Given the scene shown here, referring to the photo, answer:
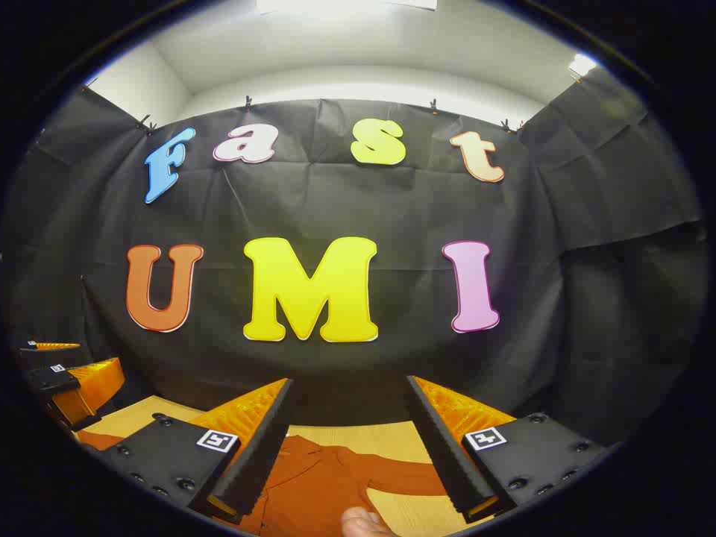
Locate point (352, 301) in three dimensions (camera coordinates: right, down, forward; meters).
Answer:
(-0.013, 0.089, 0.557)

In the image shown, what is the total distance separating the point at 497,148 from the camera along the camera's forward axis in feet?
2.39

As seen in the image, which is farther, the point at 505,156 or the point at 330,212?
the point at 505,156

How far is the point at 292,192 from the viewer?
0.60 metres

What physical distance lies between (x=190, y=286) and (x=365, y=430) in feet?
2.19

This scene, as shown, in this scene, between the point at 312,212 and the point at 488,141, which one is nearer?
the point at 312,212

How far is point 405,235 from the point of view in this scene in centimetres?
61.0

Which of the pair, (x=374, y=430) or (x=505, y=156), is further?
(x=505, y=156)

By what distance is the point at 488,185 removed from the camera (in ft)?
2.24

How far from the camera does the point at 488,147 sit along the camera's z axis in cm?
72.3

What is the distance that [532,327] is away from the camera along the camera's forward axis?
0.59 m

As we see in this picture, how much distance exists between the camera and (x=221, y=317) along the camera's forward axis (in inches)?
20.31

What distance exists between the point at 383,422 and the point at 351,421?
97 mm

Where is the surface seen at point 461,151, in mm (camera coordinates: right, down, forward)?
(371, -475, 703)

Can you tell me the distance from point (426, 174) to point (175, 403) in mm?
1226

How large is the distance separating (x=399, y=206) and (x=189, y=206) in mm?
607

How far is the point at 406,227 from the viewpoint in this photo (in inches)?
24.26

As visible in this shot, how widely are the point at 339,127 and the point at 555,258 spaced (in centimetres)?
90.1

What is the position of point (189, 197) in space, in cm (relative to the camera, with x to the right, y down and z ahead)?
(-49.9, -24.5, 55.1)

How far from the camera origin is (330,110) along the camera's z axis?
2.229 feet

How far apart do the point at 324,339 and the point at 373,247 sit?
28.0 cm
